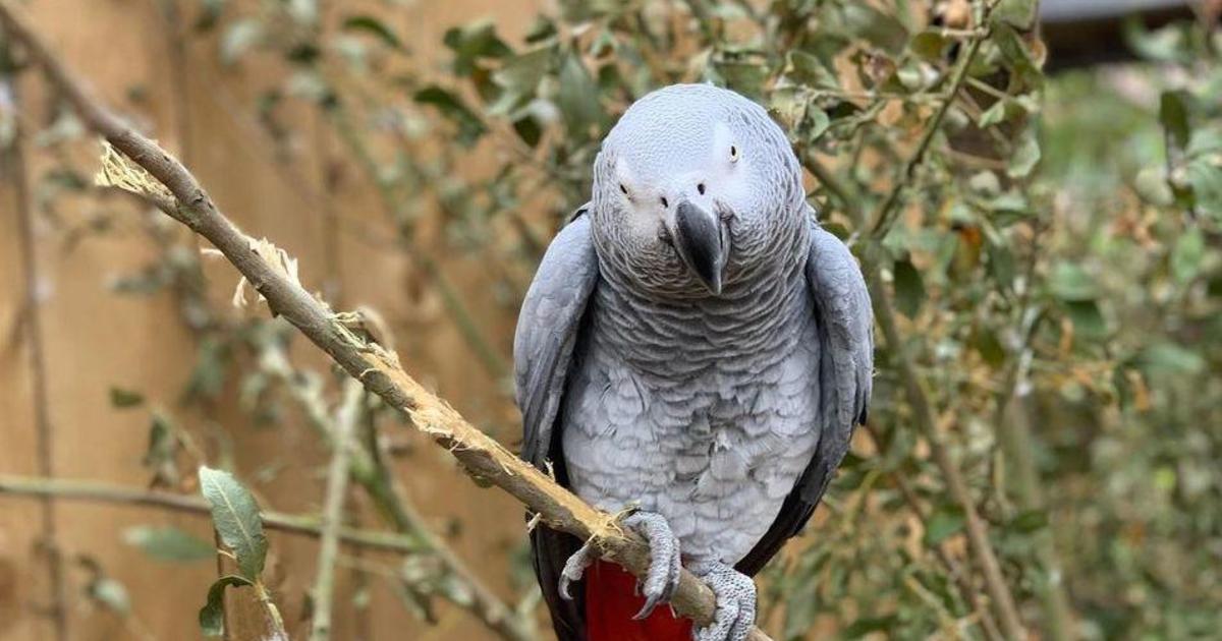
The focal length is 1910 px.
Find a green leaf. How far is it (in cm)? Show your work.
Location: (236, 519)
Opposite edges: (210, 468), (258, 579)
Span in the image = √((258 − 210)² + (579 − 468)²) = 121 px
Real span ≈ 3.1 cm
Depth = focal length × real span ÷ span in the image = 1910 × 3.1 ÷ 121 = 48.9 cm
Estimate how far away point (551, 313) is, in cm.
54.7
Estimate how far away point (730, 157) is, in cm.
48.1
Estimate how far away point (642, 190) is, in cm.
48.0
